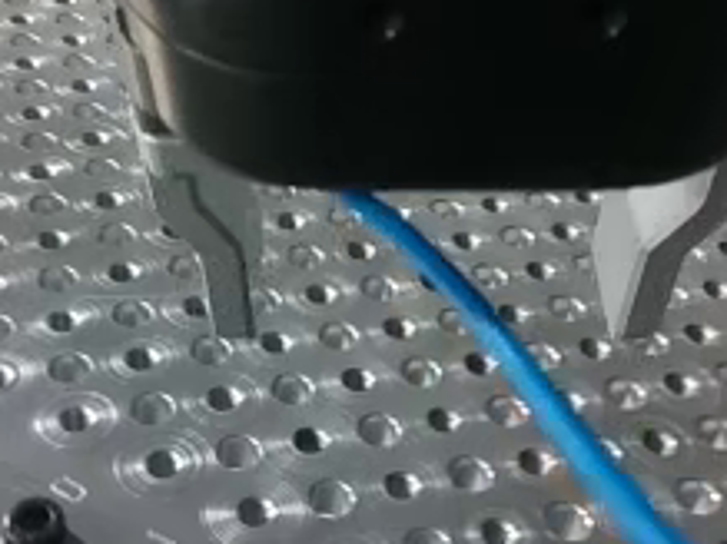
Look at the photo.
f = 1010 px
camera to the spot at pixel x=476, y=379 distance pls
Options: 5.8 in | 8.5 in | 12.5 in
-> 8.5 in
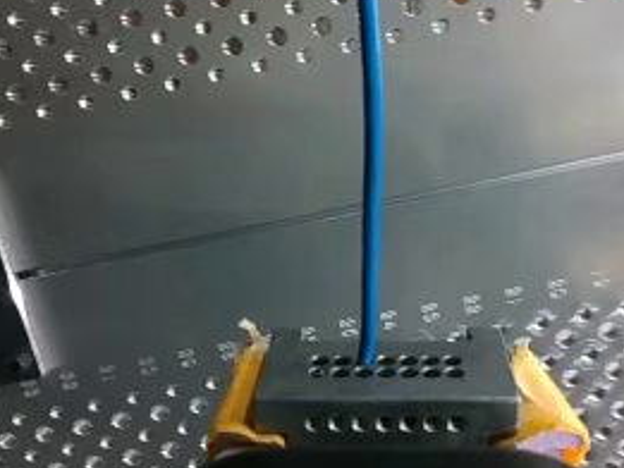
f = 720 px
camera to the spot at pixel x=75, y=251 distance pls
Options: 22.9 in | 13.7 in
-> 13.7 in
